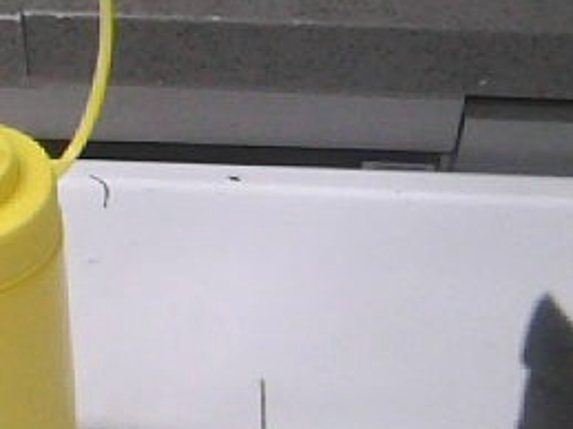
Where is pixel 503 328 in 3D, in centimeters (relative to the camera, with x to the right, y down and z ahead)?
(9.5, 5.0, 51.3)

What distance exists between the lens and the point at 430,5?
0.54 metres

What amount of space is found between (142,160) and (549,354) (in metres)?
0.49

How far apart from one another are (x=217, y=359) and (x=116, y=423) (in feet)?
0.18

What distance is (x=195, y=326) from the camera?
49.8 cm

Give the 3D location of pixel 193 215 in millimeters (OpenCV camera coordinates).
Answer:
(-47, 1, 555)

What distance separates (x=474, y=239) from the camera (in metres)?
0.56

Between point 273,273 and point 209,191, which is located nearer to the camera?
point 273,273

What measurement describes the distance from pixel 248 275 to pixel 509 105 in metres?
0.16

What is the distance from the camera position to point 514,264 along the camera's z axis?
1.788ft

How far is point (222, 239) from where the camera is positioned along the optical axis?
0.54 metres

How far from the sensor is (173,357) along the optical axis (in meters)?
0.48

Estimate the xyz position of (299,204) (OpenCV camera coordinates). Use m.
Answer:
(0.007, -0.005, 0.568)

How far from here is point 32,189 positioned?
1.028 feet

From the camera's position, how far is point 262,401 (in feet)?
1.54

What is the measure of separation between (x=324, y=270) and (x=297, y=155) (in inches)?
3.39

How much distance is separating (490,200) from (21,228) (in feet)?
1.08

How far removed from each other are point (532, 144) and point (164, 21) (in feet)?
0.68

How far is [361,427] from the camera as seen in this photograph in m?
0.47
